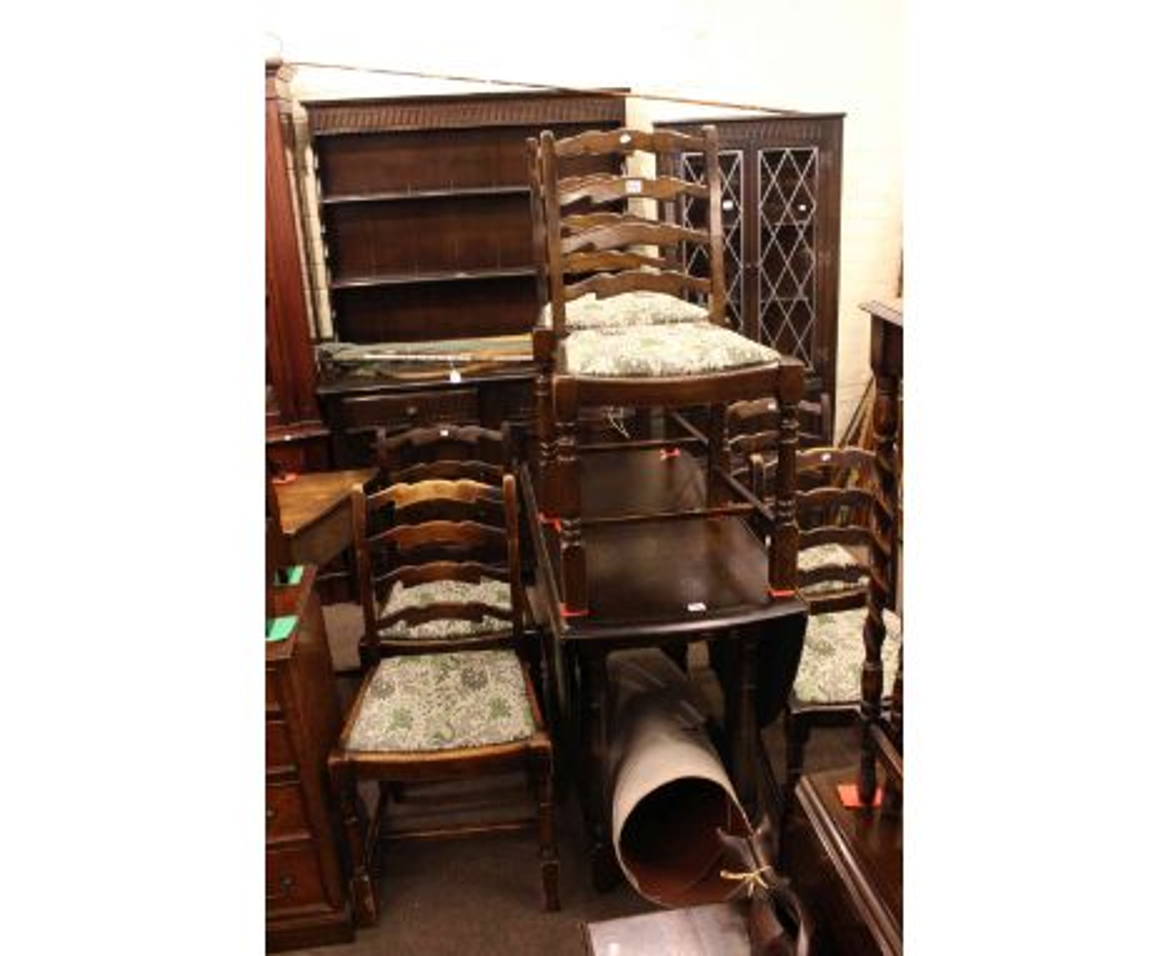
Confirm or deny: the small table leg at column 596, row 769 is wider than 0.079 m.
No
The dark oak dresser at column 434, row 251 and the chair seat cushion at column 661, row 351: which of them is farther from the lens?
The farther one is the dark oak dresser.
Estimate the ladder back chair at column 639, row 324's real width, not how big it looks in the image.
Best guess: 0.54 m.
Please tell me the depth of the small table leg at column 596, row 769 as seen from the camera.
It's 2.52 m away.
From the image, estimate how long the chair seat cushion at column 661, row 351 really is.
I make the chair seat cushion at column 661, row 351 about 0.39 m.
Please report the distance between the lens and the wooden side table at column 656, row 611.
Somewhere near 2.32 m.
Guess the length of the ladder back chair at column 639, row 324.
1.02 m, roughly.
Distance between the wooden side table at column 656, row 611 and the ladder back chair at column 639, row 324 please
Approximately 0.64 m.
